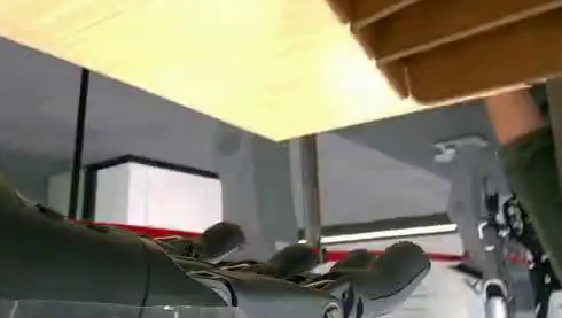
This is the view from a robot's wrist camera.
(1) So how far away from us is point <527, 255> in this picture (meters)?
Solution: 2.060
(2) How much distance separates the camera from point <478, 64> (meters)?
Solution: 0.255
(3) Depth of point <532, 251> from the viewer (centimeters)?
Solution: 205.1
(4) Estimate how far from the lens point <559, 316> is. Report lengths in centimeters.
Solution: 189.5
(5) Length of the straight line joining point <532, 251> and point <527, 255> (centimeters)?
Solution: 2.7
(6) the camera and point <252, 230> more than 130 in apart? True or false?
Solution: False.
